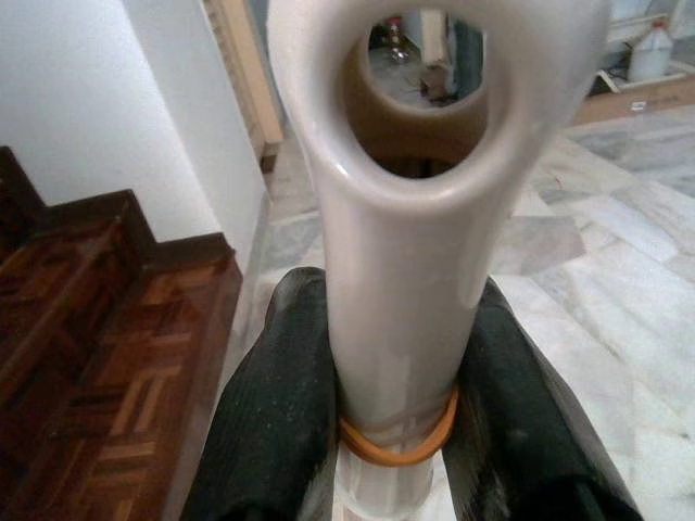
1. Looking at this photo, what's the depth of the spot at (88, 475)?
approx. 779 mm
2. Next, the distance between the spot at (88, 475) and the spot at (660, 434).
approx. 1032 mm
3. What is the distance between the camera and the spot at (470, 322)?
approx. 62 mm
